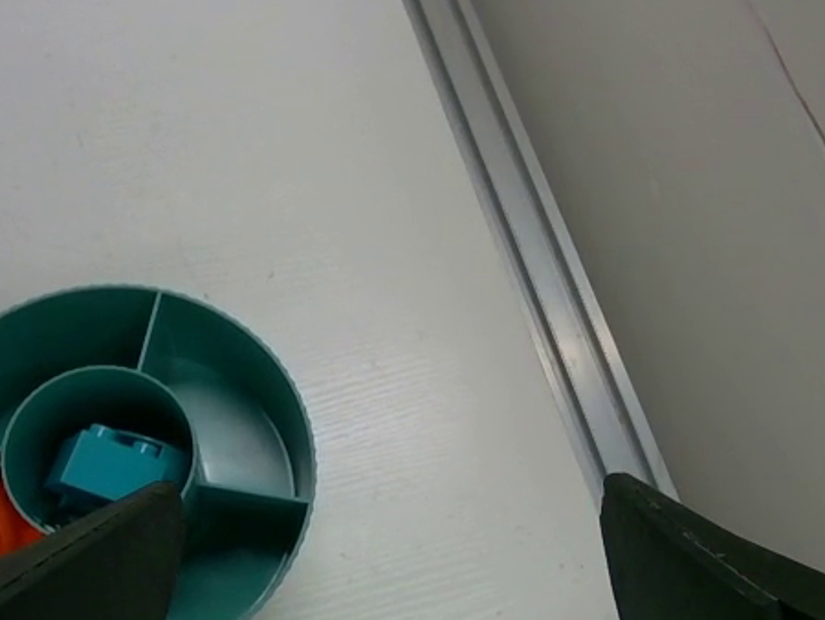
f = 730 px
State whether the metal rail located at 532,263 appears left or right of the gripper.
right
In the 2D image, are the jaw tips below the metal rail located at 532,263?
yes
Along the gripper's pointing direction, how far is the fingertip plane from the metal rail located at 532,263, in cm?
28.4
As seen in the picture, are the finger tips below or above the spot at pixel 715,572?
above
